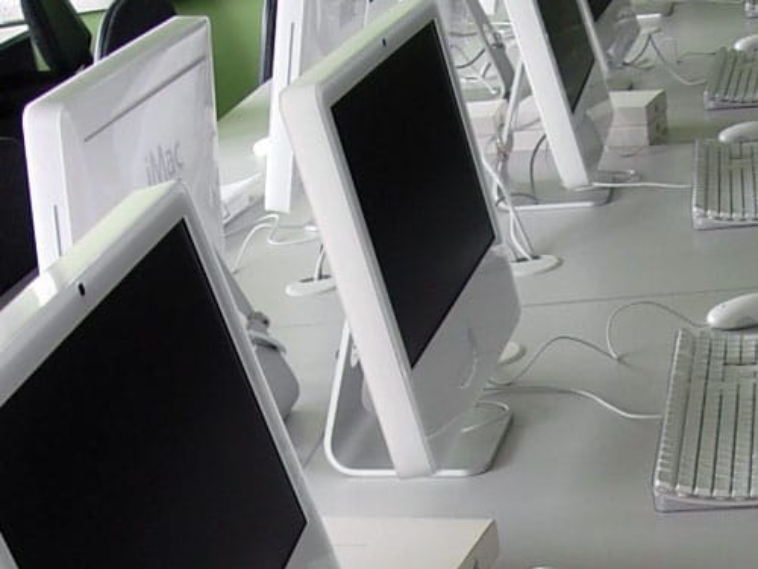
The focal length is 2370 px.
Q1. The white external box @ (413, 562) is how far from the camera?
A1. about 2.16m

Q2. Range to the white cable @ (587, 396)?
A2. about 2.60m

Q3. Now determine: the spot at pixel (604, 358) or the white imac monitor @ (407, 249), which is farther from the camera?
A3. the spot at pixel (604, 358)

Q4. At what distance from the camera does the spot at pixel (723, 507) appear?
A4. about 2.31m

